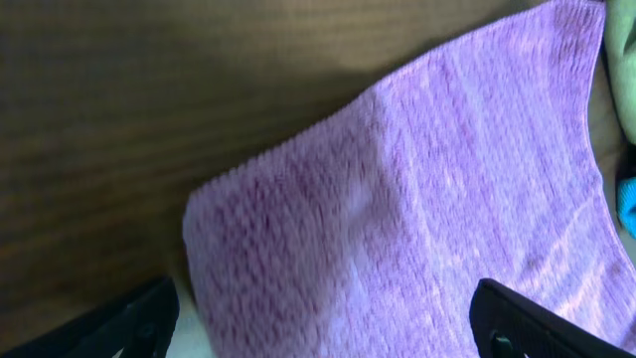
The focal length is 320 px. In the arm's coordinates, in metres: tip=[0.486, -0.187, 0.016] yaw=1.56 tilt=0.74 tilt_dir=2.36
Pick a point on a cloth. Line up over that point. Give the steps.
Cloth: at (431, 193)
Where the gripper would land: (285, 278)
Error right in the picture ≈ 0.080 m
Error up in the picture ≈ 0.031 m
Picture right, in the arm's axes = (cos(yaw), sin(yaw)) = (cos(1.56), sin(1.56)) = (0.011, 1.000)
Picture up, in the arm's axes = (-sin(yaw), cos(yaw)) = (-1.000, 0.011)
Move = error right × picture right + error up × picture up = 0.080 × (0.011, 1.000) + 0.031 × (-1.000, 0.011) = (-0.030, 0.080) m
Goal = tip + move = (0.486, -0.187) + (-0.030, 0.080) = (0.456, -0.107) m
Length of the move = √((-0.030)² + 0.080²) = 0.085 m
Lined up already (within 0.02 m)? 0.085 ≥ 0.02, so no
